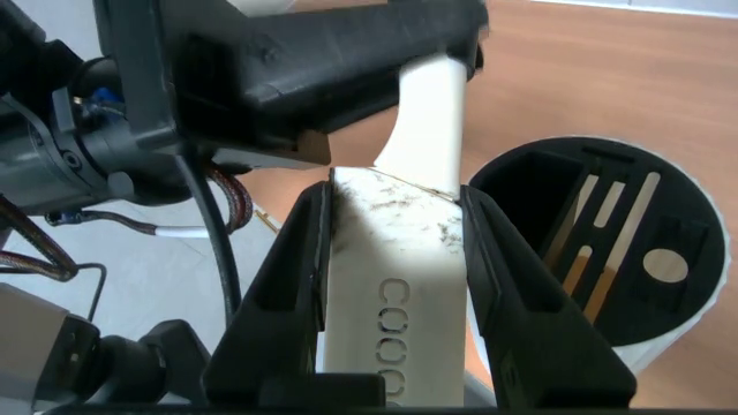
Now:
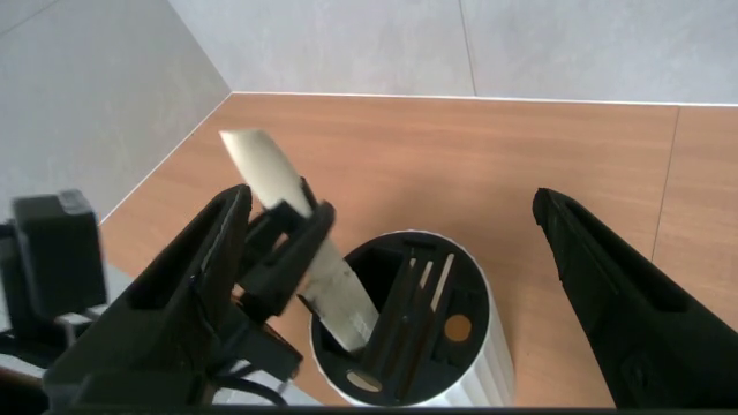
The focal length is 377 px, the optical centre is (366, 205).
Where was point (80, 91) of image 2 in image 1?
out of view
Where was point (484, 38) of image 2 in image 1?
out of view
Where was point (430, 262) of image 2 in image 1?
[620, 182]
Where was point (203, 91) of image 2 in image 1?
out of view
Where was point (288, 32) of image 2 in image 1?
out of view
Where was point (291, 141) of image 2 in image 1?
hidden
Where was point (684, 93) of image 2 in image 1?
out of view
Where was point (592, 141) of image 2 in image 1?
out of view
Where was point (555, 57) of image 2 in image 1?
out of view
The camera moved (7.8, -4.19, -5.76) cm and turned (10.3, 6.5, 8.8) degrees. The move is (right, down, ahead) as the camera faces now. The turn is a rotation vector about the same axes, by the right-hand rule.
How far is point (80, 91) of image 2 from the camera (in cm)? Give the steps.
Same point in image 1: out of view, so can't triangulate
Depth by eye ≈ 86.9 cm
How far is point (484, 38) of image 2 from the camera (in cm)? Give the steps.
Same point in image 1: out of view, so can't triangulate
Depth by eye ≈ 61.3 cm
